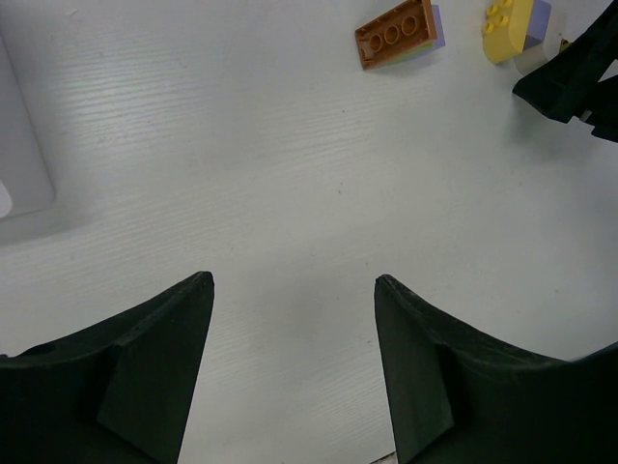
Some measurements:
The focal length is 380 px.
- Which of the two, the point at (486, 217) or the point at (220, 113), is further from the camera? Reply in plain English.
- In this photo, of the point at (486, 217) and the point at (220, 113), the more distant one is the point at (486, 217).
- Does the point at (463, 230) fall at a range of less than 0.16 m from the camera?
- no
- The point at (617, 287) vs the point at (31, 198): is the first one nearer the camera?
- no
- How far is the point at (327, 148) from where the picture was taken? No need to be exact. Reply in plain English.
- The camera sees the point at (327, 148) at a depth of 0.31 m.
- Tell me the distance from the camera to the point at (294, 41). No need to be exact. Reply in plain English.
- Looking through the camera, the point at (294, 41) is about 0.29 m away.
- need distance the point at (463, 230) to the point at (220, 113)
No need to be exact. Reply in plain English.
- The point at (463, 230) and the point at (220, 113) are 0.24 m apart.
